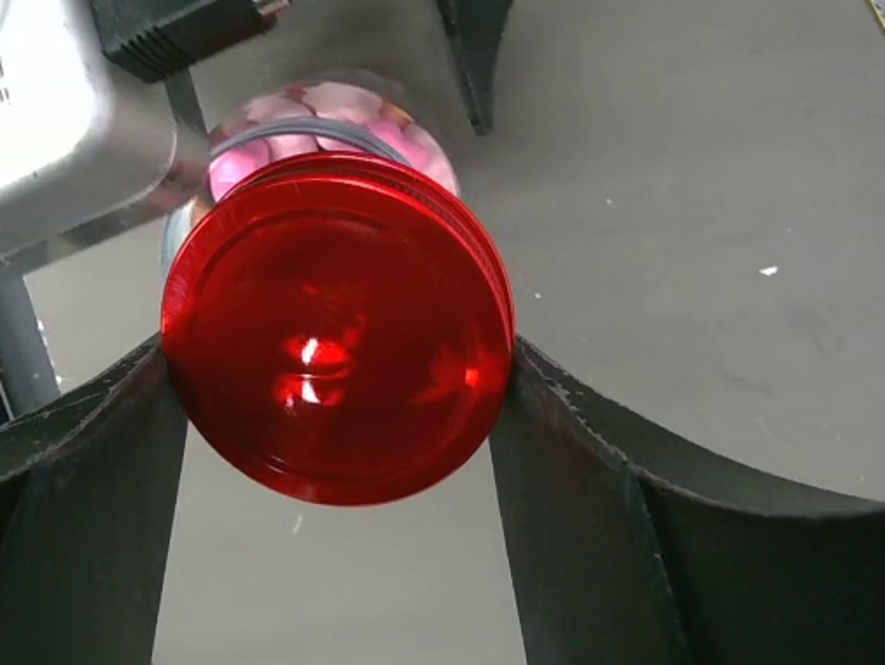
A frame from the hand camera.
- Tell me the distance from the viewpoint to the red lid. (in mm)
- 117 millimeters.
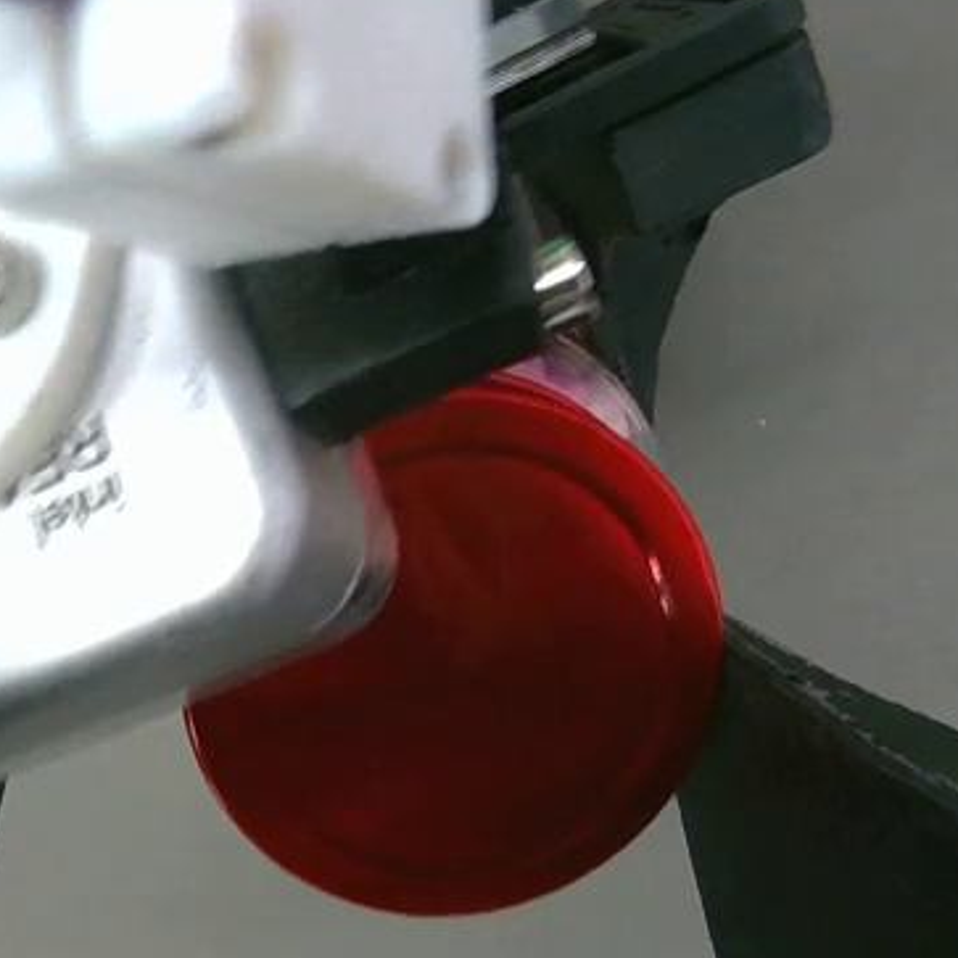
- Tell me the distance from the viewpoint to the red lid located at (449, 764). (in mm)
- 119 millimeters.
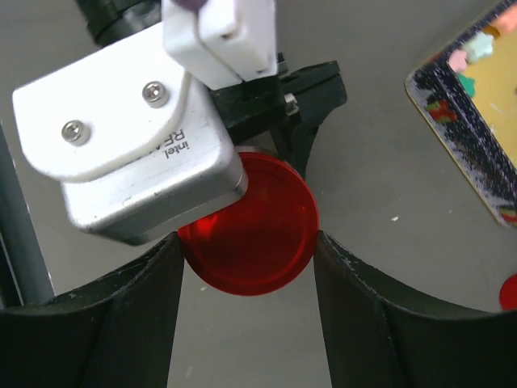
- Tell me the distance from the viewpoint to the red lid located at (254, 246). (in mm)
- 141 millimeters.
